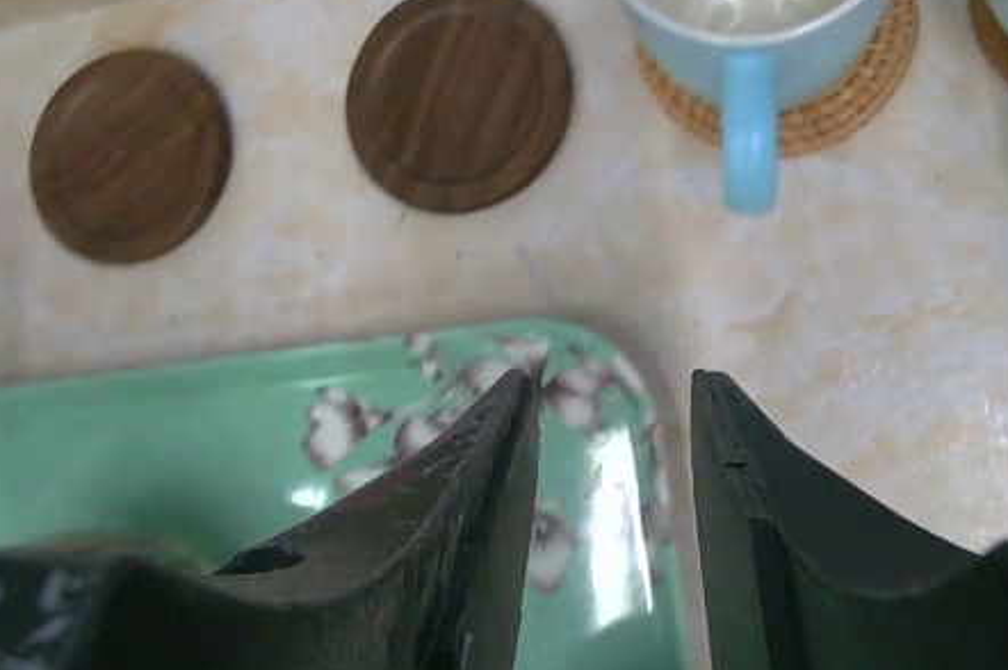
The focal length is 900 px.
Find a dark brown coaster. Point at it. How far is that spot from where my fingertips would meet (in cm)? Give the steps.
Where the fingertips would meet: at (615, 389), depth ≈ 14.9 cm
Dark brown coaster: at (459, 99), depth ≈ 33.5 cm
Ahead = object depth - fingertip depth = 33.5 - 14.9 = 18.6 cm
Right of the fingertips ≈ -6.3 cm
Down from the fingertips ≈ -8.3 cm
Straight-line distance = √(ahead² + right² + down²) = √(18.6² + (-6.3)² + (-8.3)²) = 21.3 cm
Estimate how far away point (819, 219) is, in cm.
31.1
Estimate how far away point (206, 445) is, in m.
0.336
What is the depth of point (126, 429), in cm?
34.3
